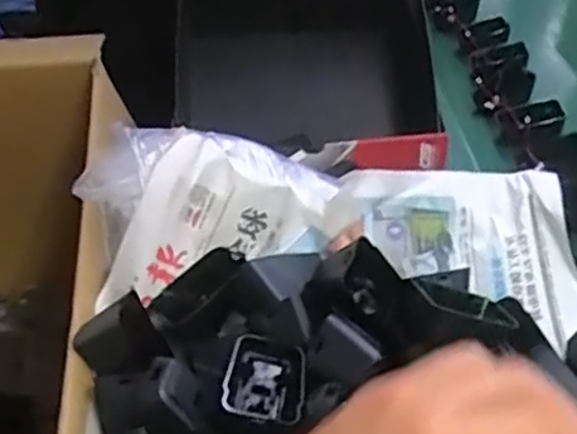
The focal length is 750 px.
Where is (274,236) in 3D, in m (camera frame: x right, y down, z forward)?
(-0.011, 0.014, 0.549)

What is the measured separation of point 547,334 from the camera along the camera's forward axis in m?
0.571

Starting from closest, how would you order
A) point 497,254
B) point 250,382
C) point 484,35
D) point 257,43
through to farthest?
point 250,382 < point 497,254 < point 257,43 < point 484,35

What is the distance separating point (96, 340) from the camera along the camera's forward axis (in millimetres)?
464

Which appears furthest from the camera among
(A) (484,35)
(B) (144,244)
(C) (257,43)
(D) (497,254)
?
(A) (484,35)

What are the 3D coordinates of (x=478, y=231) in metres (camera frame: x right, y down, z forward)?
(0.150, 0.011, 0.593)

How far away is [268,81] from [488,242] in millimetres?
296

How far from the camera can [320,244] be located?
53.4cm

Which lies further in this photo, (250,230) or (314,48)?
(314,48)

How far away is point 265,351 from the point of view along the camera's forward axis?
0.473 metres

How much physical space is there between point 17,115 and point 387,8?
421 mm

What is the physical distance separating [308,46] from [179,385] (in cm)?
42.5

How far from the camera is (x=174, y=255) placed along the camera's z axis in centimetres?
53.3

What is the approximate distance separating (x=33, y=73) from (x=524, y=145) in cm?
51.6

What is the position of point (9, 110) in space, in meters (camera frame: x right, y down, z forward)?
(-0.304, -0.116, 0.827)

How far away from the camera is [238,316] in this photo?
49.8cm

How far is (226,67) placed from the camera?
29.66 inches

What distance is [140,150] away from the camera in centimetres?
52.3

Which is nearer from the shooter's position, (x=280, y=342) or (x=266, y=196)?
(x=280, y=342)

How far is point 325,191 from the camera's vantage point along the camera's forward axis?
56.3 cm

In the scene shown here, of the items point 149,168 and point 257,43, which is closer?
point 149,168

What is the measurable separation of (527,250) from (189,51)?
1.203ft

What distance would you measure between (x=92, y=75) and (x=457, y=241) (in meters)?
0.411
